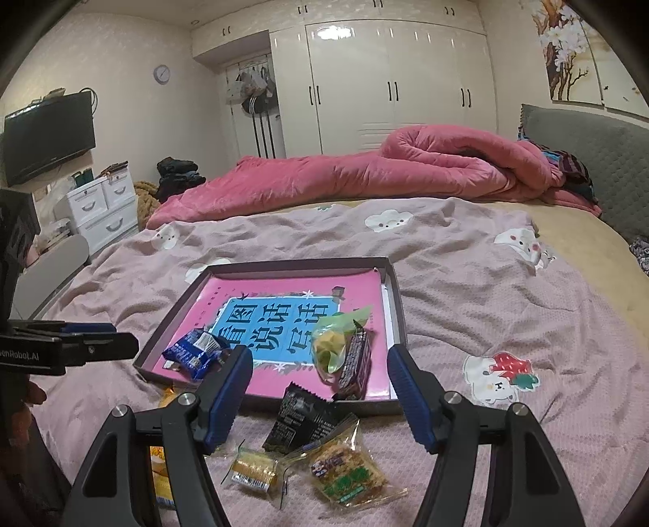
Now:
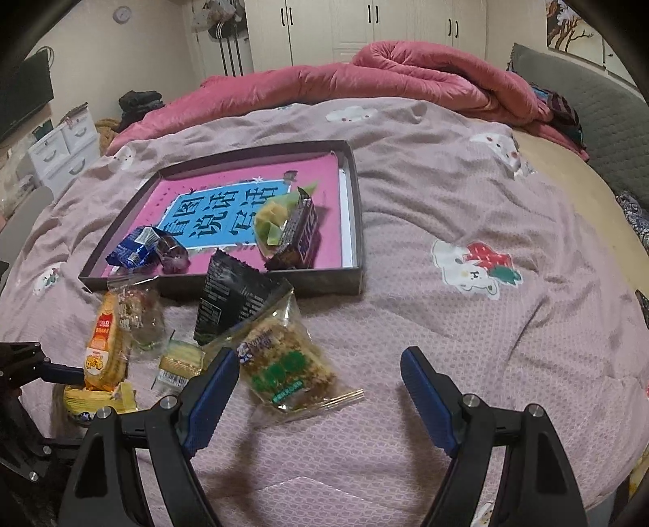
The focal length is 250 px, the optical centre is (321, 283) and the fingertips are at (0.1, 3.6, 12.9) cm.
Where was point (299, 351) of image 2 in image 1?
[363, 467]
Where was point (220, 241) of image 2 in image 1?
[279, 357]
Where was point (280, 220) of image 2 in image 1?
[338, 348]
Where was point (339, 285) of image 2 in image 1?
[389, 410]
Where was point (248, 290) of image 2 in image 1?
[319, 418]
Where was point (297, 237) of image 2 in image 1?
[357, 371]
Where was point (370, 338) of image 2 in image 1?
[413, 450]
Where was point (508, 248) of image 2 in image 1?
[528, 353]
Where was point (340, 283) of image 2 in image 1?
[390, 409]
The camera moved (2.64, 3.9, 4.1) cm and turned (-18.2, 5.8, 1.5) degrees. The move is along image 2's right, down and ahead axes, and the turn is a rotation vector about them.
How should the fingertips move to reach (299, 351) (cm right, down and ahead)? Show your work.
Same point in image 1: (363, 467)
Lens distortion: too large to triangulate
Depth by eye ≈ 12.2 cm
Right of the camera = (x - centre x) × depth / focal length = (299 - 321) × 12.2 / 250 = -1.1 cm
Down from the camera = (y - centre y) × depth / focal length = (351 - 283) × 12.2 / 250 = 3.3 cm
Offset = (right, down, depth) - fingertips = (-1.1, 3.3, 12.2) - (0.1, 3.6, 12.9) = (-1.2, -0.3, -0.7) cm
Would closing now pinch that exact spot? yes
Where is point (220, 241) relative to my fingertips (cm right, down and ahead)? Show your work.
Same point in image 1: (279, 357)
Lens distortion: too large to triangulate
Depth by eye ≈ 22.6 cm
Right of the camera ≈ -9.8 cm
Down from the camera ≈ -4.2 cm
Offset = (right, down, depth) - fingertips = (-9.8, -4.2, 22.6) - (0.1, 3.6, 12.9) = (-9.9, -7.8, 9.7) cm
Would closing now pinch that exact spot? no
